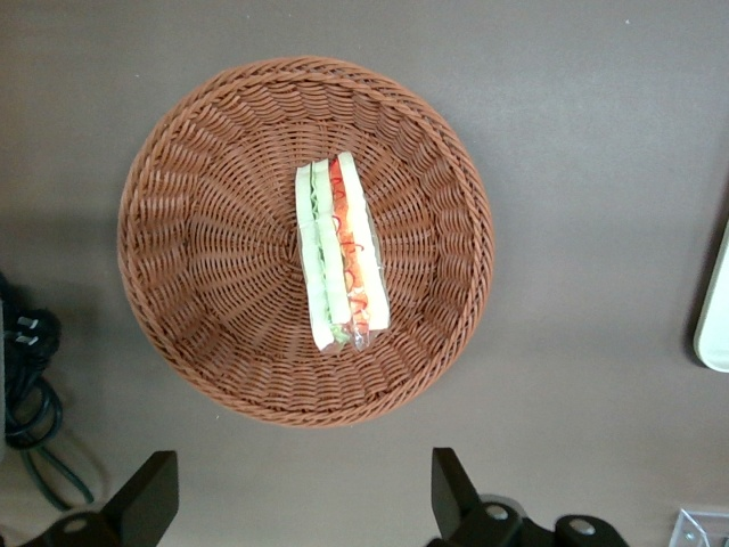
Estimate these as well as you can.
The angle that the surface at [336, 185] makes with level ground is 50°.
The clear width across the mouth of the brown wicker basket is 272 millimetres.
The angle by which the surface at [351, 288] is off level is 30°.
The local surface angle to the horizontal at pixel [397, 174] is 8°.
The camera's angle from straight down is 14°.
